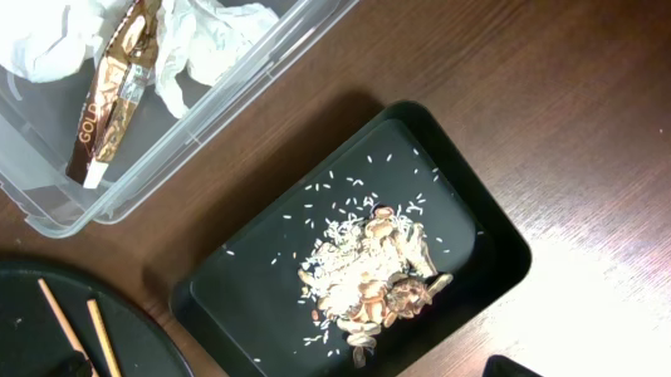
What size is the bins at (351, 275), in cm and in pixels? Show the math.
True size ≈ 27.9 cm
Edge pixels: (229, 373), (476, 176)
Apparent size = √((476 - 229)² + (373 - 176)²) = 316 px
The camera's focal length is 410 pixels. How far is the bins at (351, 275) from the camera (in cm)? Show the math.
Distance = focal length × true size / apparent size = 410 × 27.9 / 316 = 36.2 cm
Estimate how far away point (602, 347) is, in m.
0.394
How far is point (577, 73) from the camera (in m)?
0.359
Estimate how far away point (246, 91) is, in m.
0.359
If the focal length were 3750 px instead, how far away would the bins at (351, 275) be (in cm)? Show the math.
Distance = focal length × true size / apparent size = 3750 × 27.9 / 316 = 331.1 cm
